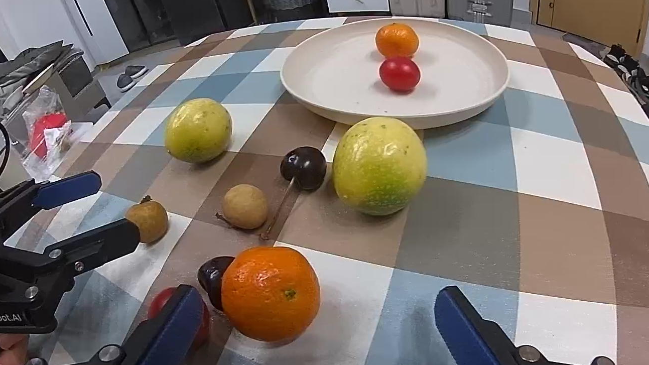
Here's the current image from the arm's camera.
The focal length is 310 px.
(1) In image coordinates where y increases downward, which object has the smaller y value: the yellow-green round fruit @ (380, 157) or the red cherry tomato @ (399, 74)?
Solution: the red cherry tomato
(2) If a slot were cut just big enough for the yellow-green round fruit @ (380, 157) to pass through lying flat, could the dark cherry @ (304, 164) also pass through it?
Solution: yes
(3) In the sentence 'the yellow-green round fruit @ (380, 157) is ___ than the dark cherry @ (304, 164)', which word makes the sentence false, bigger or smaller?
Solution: smaller
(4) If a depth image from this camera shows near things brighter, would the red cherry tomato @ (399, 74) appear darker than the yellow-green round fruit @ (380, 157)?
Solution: yes
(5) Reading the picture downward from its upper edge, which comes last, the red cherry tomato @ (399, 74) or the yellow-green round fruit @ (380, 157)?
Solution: the yellow-green round fruit
